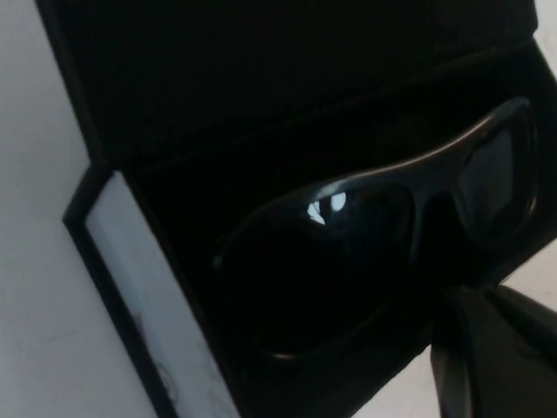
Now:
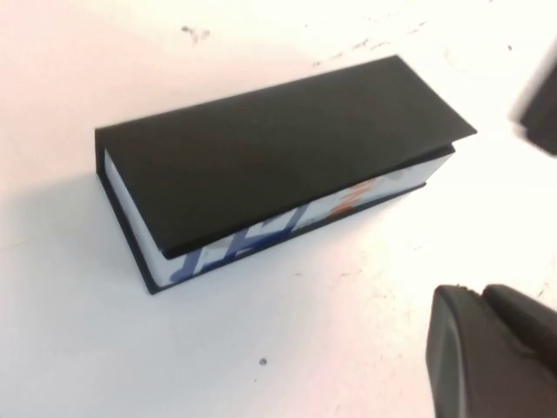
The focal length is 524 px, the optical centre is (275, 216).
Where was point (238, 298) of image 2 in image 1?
out of view
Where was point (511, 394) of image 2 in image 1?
on the gripper
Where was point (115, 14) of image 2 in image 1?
out of view
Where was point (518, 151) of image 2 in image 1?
out of view
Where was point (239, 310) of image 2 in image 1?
out of view
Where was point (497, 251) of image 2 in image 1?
out of view
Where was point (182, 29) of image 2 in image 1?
out of view
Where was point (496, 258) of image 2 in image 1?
out of view
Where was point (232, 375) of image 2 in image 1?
out of view
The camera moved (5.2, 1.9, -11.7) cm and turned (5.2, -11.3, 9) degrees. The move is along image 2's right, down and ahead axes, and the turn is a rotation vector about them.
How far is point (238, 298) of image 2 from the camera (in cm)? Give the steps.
Same point in image 1: out of view, so can't triangulate
Estimated depth ≈ 22.8 cm
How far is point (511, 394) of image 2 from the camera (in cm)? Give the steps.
Same point in image 1: it moves with the camera, so can't triangulate
Estimated depth ≈ 7.2 cm
